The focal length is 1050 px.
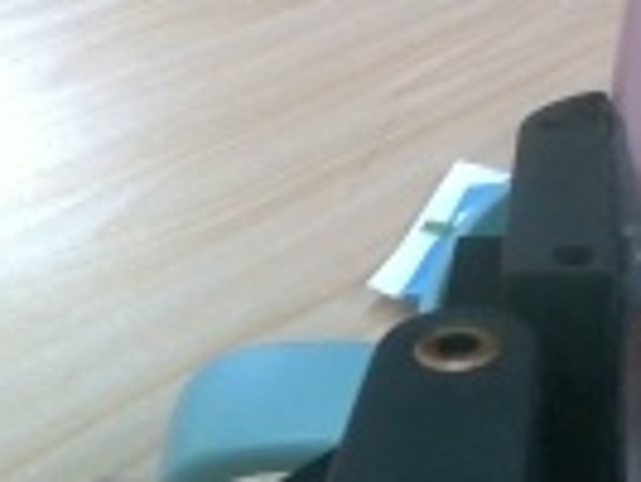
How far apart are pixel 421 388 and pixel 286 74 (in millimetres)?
277

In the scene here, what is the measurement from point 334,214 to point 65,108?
0.086m

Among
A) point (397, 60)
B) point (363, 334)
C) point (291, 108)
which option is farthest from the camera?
point (397, 60)

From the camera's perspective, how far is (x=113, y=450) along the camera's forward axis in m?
0.234

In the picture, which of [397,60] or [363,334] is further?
[397,60]

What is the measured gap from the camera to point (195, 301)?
0.867 feet

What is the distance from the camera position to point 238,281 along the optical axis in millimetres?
270

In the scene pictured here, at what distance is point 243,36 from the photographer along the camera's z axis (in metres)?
0.352

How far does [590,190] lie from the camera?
0.077 m

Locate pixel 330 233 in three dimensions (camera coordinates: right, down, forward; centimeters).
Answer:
(0.4, -0.2, 28.3)

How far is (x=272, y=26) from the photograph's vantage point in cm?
35.6

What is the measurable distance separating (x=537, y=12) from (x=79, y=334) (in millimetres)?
203

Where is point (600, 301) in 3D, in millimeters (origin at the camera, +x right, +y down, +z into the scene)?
(19, 4, 70)

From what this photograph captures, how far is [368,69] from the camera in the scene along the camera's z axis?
33.9cm

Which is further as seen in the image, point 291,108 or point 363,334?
point 291,108

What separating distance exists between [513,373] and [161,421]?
0.180m

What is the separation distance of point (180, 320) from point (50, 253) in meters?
0.039

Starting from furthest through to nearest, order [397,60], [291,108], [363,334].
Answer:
[397,60] → [291,108] → [363,334]

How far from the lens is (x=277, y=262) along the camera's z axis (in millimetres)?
275

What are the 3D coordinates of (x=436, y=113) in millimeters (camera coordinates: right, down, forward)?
(36, -39, 325)

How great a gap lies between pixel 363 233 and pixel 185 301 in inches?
1.93

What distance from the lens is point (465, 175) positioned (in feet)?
0.962
